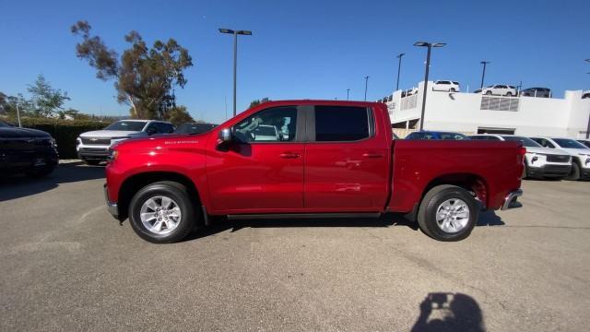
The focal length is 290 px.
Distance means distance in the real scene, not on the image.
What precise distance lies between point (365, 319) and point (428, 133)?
1264cm

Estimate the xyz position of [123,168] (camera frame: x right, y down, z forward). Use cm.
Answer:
(-219, 3, 368)

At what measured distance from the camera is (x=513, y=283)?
2975 millimetres

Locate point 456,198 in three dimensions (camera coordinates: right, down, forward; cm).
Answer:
(224, 45, 397)

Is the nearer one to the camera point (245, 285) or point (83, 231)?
point (245, 285)

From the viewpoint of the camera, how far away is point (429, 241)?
159 inches

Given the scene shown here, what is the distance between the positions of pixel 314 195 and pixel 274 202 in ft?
1.79

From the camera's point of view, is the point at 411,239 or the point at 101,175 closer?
the point at 411,239

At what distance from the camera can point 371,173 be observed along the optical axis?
12.4ft

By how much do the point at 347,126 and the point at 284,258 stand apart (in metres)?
1.88

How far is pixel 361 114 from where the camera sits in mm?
3916

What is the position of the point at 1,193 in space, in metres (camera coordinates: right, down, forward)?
(-6.32, 0.59, 6.19)

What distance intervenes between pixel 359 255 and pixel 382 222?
4.46 feet

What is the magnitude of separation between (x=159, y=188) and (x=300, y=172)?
72.1 inches

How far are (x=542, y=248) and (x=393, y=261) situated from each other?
2.25 m

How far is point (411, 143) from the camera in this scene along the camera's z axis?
391 centimetres

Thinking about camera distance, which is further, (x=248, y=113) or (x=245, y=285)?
(x=248, y=113)

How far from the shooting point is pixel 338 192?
3.80 metres

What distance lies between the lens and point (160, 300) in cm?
261

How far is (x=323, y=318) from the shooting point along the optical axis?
7.86 feet

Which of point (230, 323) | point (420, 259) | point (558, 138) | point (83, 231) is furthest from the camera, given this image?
point (558, 138)

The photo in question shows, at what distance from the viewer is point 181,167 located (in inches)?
144

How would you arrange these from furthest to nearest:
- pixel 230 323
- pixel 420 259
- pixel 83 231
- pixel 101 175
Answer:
pixel 101 175 > pixel 83 231 > pixel 420 259 > pixel 230 323
